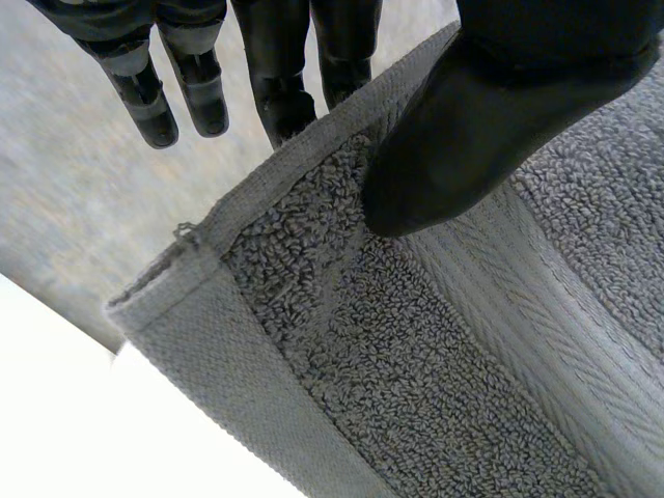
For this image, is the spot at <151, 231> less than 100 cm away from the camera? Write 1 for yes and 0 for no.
1
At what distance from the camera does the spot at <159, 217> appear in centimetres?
59.7 cm
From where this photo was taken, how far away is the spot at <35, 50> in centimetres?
49.2 cm
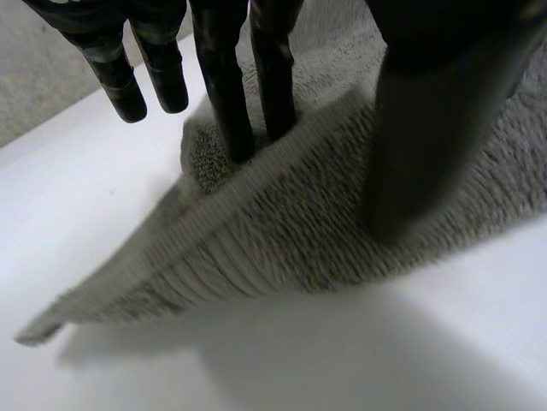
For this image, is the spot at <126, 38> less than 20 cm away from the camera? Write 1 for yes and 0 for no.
0
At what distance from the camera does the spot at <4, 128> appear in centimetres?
48.8 cm
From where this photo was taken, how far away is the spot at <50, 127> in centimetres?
45.0 cm
